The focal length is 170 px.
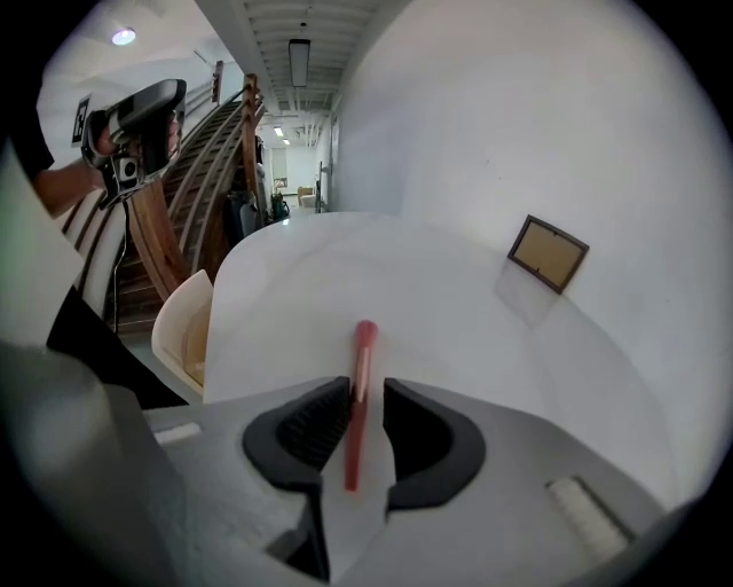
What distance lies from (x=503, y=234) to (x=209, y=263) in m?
1.886

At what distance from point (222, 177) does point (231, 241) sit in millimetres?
745

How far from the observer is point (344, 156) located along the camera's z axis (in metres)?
1.985

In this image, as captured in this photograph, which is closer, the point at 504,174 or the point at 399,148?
the point at 504,174

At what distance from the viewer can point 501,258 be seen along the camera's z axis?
0.377 metres

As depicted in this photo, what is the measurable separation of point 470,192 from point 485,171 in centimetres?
8.2

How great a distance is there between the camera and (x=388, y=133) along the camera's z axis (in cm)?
85.5

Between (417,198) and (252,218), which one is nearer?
(417,198)

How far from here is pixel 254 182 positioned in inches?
80.61

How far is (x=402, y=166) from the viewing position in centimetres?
79.6

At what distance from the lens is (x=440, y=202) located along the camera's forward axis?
59.9 cm

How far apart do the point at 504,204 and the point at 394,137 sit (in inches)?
32.72

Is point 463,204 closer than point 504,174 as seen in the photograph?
No

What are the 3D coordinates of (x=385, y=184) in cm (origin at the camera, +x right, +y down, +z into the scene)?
(11.3, -70.8, 101.5)

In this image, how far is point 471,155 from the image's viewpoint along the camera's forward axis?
414mm

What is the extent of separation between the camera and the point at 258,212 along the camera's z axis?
2.158 meters

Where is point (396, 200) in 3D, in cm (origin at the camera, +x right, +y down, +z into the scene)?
(16.5, -53.0, 91.4)
